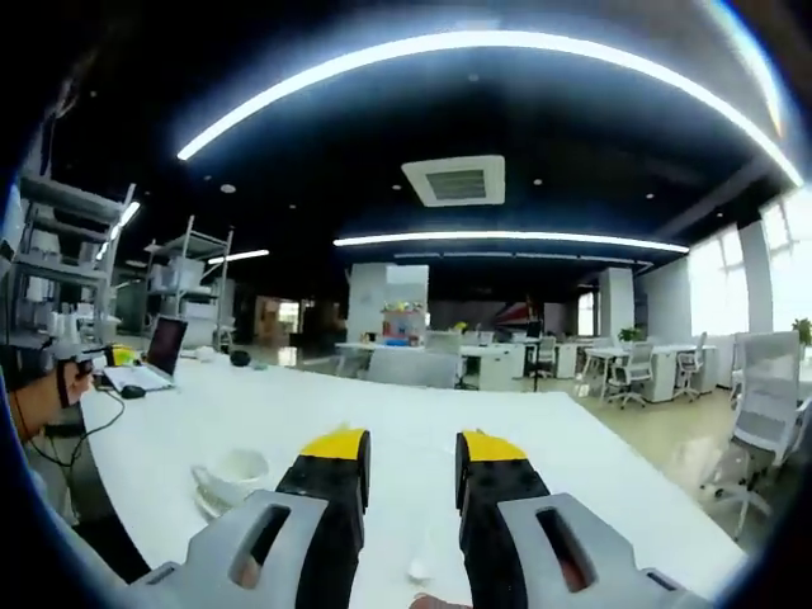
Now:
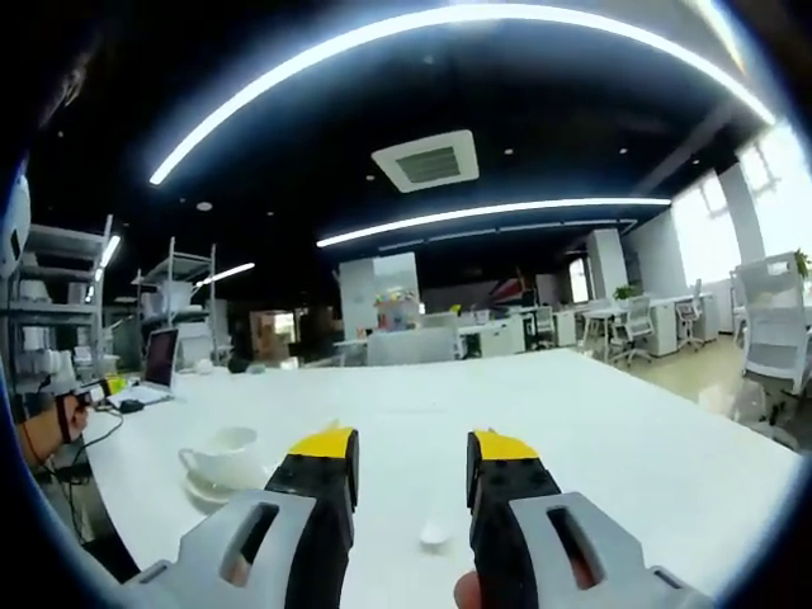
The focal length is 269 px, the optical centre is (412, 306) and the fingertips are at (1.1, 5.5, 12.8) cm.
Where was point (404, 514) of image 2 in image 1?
[395, 548]
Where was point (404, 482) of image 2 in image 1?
[396, 518]
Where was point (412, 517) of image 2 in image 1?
[402, 550]
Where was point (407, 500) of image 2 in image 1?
[399, 536]
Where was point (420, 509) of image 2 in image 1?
[409, 546]
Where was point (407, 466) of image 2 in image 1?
[400, 501]
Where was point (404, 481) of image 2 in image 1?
[396, 517]
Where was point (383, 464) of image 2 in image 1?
[379, 497]
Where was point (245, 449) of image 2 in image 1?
[258, 480]
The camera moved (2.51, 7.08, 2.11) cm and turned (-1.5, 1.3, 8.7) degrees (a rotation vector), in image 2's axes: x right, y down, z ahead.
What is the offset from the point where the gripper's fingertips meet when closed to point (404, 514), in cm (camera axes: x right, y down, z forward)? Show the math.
Match in image 1: (395, 548)
Lens distortion: too large to triangulate
Depth by eye: about 20.9 cm
Right of the camera: about -0.8 cm
Down from the camera: about 20.7 cm
From the fingertips = (right, down, depth) - fingertips = (-0.8, 20.7, 20.9) - (1.1, 5.5, 12.8) = (-1.9, 15.2, 8.1) cm
Would the fingertips close on that exact spot? no
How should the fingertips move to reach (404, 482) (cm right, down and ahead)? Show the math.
Match in image 1: (396, 518)
Lens distortion: too large to triangulate
Depth by eye: about 27.2 cm
Right of the camera: about -1.0 cm
Down from the camera: about 21.1 cm
From the fingertips = (right, down, depth) - fingertips = (-1.0, 21.1, 27.2) - (1.1, 5.5, 12.8) = (-2.1, 15.6, 14.4) cm
Would the fingertips close on that exact spot? no
